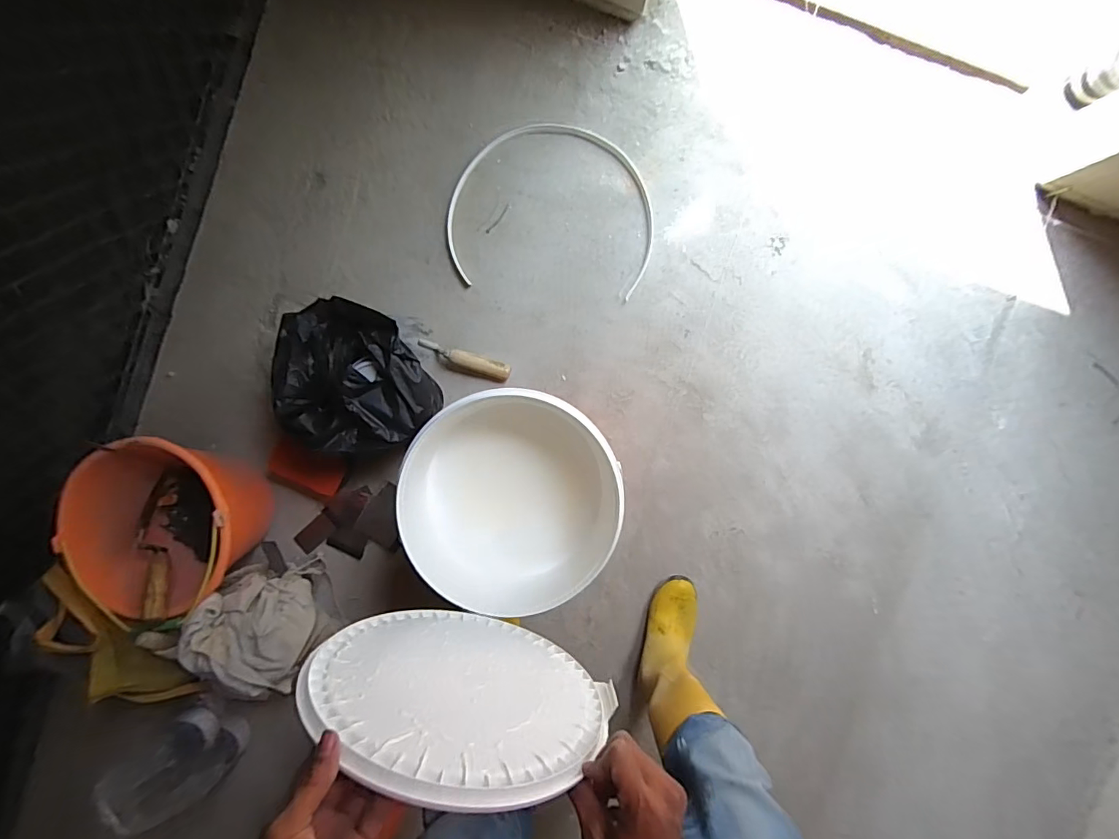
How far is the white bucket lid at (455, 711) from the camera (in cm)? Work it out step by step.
Edges: (302, 667), (601, 752)
Real size ≈ 31.6 cm
Size in pixels = √((601 − 302)² + (752 − 667)²) = 311 px
Focal length ≈ 480 px
Depth = focal length × real size / size in pixels = 480 × 31.6 / 311 = 48.8 cm
